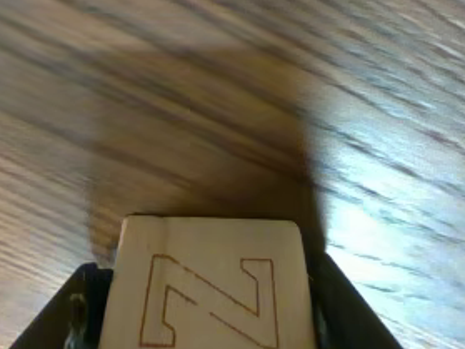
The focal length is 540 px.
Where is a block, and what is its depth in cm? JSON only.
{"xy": [207, 333], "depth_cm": 7.0}
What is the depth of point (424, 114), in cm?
7.8
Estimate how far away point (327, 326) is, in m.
0.07
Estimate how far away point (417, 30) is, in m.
0.07
